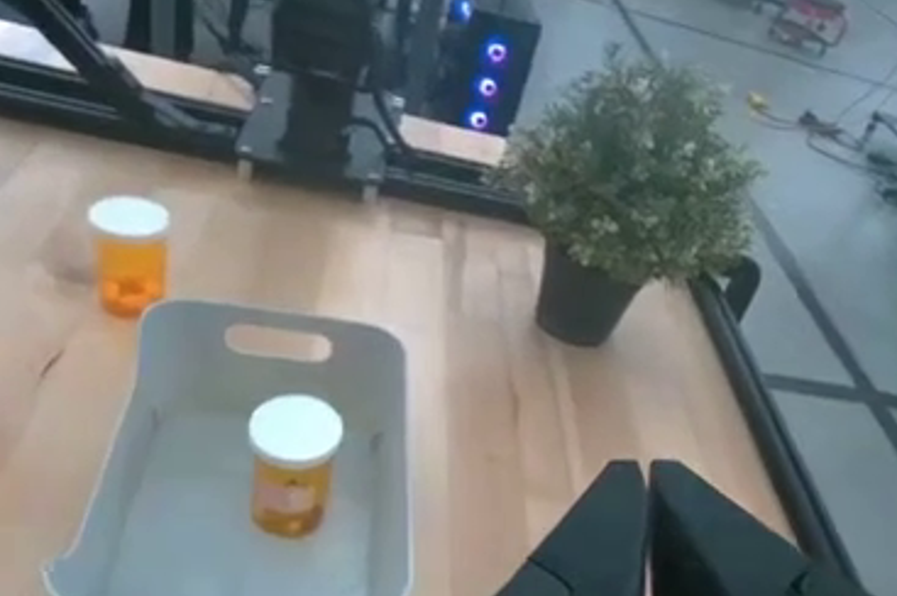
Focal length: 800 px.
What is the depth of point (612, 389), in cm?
61.0
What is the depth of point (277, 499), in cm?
39.8
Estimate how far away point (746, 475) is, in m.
0.58
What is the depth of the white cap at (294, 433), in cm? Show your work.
Physical size: about 4.4 cm
Edges: (250, 433), (343, 433)
Size in the image = 343 - 250 = 93 px
Distance = focal length * physical size / size in the image = 800 * 4.4 / 93 = 37.8 cm
